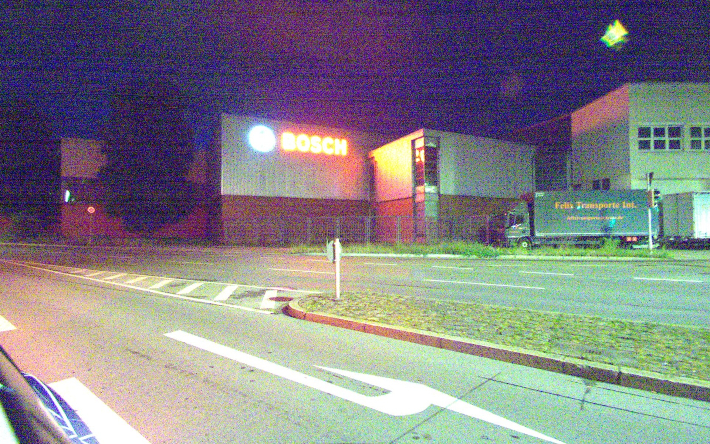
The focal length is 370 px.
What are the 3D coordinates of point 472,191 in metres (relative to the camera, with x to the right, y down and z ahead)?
(11.05, -2.59, 33.07)

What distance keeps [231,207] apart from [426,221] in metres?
17.4

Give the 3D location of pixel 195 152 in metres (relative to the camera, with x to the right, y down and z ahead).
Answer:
(-19.76, -8.48, 47.26)

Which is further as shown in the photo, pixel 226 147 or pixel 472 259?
pixel 226 147

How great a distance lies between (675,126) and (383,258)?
25.9 metres

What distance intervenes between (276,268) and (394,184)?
22867 millimetres

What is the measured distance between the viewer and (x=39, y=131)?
47747mm

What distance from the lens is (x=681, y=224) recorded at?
24045 millimetres

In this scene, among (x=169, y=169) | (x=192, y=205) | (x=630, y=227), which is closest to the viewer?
(x=630, y=227)

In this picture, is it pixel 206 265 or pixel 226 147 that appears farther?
pixel 226 147

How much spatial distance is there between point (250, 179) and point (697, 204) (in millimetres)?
33015

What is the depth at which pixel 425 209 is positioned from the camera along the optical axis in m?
31.2

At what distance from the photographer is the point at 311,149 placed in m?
37.0

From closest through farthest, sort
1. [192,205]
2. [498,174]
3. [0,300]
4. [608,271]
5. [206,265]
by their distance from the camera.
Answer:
1. [0,300]
2. [608,271]
3. [206,265]
4. [498,174]
5. [192,205]

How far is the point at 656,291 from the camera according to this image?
8.22 meters

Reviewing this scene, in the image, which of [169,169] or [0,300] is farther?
[169,169]

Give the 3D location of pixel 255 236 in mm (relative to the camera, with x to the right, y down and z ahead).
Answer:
(-7931, 1341, 31074)

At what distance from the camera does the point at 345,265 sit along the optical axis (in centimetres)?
1444

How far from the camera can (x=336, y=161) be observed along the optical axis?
38383 millimetres

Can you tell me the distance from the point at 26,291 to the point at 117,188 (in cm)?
3147

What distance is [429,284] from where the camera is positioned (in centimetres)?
945

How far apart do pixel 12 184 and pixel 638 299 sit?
2350 inches

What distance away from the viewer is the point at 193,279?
10.6 meters
